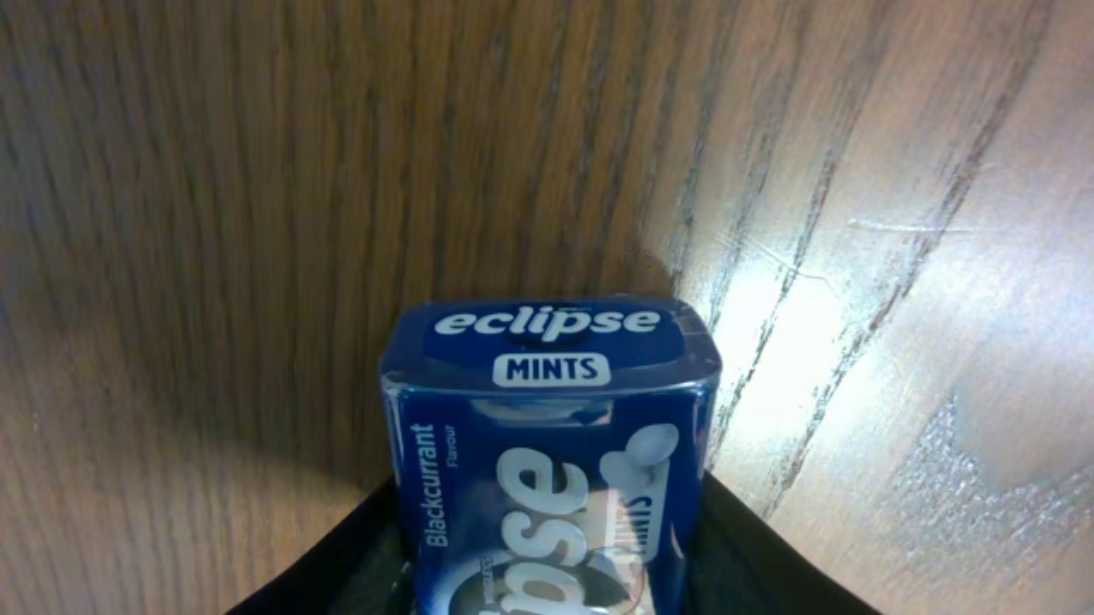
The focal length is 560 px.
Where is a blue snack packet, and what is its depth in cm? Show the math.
Position in the image: (549, 393)
Edge pixels: (394, 455), (703, 455)
Apparent size = 703 - 394 = 309 px
Physical size ≈ 3.8 cm
Depth = focal length * physical size / apparent size = 560 * 3.8 / 309 = 6.9 cm
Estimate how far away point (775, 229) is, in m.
0.074
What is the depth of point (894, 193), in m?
0.072
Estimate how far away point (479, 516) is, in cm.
7.1
